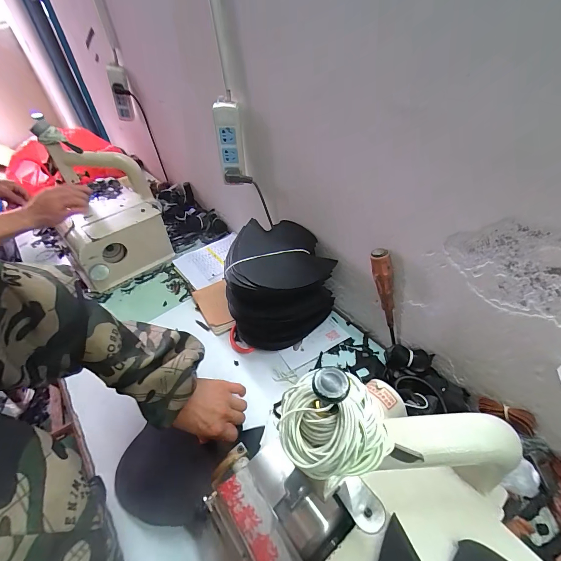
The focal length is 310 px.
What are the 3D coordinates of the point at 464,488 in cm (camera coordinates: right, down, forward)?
(19.9, 22.5, 33.1)

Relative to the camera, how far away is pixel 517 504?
39.1 centimetres

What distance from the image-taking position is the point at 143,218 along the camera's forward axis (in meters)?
0.77

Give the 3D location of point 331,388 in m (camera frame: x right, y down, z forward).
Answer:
(0.030, 0.064, 0.182)

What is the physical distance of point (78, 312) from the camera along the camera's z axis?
31.6 cm

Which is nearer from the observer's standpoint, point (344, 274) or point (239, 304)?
point (239, 304)

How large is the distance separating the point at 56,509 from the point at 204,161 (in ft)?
3.14

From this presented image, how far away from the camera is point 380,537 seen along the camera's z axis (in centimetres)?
30.6

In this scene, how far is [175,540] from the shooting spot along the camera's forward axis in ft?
1.37

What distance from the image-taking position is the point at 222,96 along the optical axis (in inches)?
23.23

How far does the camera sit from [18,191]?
923 millimetres

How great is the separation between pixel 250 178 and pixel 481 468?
2.008 ft

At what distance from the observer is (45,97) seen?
2.06m

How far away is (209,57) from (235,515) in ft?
2.00

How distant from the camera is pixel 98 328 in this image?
1.123ft

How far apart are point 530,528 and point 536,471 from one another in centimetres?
6.8

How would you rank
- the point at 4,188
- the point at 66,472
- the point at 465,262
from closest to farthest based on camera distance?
the point at 66,472 < the point at 465,262 < the point at 4,188

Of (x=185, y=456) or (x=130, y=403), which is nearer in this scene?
(x=185, y=456)

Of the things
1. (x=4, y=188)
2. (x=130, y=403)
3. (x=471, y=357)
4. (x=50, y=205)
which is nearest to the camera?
(x=471, y=357)

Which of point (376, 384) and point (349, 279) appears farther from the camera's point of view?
point (349, 279)

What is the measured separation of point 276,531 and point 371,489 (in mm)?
110

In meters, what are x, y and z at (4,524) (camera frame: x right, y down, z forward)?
(-0.194, 0.171, 0.215)

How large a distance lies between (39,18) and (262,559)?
2574 millimetres
